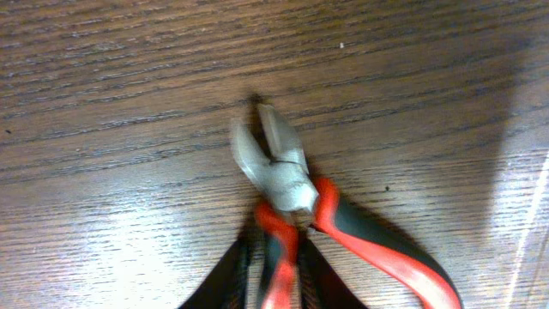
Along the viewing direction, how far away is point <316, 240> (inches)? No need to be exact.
It's roughly 4 inches from the lens.
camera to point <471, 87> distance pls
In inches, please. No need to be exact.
3 inches from the camera.
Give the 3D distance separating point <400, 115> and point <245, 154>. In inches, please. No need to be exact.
Around 2 inches.
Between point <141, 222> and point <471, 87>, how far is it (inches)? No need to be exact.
roughly 4 inches
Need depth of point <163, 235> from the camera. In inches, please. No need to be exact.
Estimated at 4 inches.
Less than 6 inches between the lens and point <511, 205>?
Yes
